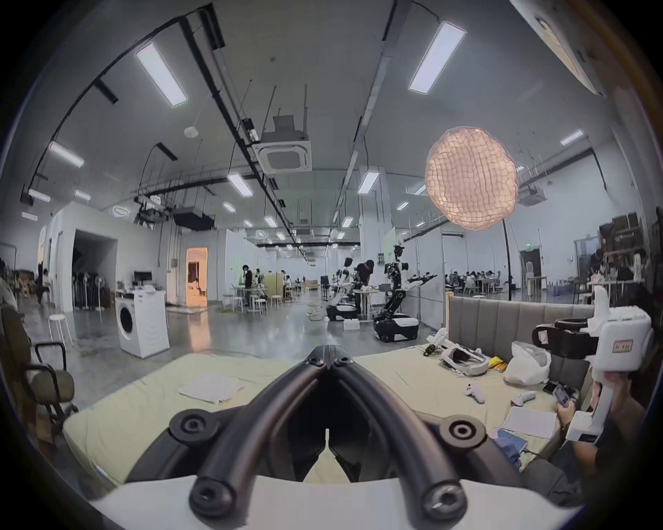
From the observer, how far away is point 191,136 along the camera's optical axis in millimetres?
2110

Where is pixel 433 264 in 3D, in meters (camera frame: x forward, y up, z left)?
(3.103, 0.029, -1.749)

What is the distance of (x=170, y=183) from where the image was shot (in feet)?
18.569

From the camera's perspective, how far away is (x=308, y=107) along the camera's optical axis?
3812 millimetres

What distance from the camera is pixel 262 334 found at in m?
3.392

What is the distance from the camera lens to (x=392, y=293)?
3036 mm

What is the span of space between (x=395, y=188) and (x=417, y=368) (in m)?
8.180

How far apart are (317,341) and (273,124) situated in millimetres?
5442

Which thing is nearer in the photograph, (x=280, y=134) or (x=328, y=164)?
(x=280, y=134)

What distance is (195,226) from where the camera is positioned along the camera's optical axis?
6160mm

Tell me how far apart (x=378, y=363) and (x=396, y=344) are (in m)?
1.850

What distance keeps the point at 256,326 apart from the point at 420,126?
6.725 meters

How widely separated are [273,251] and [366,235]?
11.822 feet

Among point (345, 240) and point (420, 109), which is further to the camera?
point (345, 240)

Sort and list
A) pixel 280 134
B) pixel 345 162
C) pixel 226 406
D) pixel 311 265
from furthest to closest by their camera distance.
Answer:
1. pixel 311 265
2. pixel 345 162
3. pixel 280 134
4. pixel 226 406

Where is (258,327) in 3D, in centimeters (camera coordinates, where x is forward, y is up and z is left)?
(393.8, -134.7, 159.5)

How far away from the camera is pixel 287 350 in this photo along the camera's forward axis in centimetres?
264.5

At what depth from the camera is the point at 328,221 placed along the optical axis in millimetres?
8756

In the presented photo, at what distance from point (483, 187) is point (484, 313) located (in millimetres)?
913

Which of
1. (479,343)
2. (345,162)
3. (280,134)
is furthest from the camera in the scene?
(345,162)

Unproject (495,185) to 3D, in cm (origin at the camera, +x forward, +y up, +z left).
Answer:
(101.1, 57.9, -117.6)

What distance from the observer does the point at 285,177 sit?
7.146 m

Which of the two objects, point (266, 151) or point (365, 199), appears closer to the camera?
point (266, 151)
